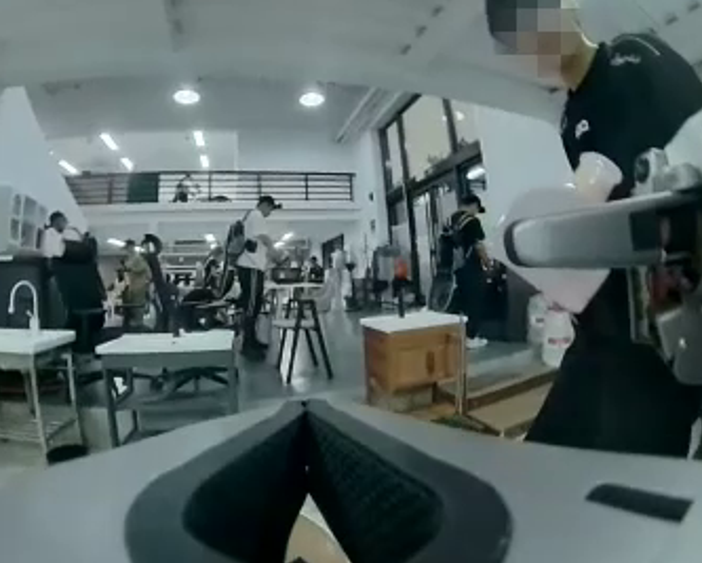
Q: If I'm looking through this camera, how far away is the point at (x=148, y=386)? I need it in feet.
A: 6.4 ft
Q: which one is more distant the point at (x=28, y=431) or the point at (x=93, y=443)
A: the point at (x=93, y=443)
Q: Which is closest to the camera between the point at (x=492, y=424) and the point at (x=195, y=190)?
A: the point at (x=492, y=424)
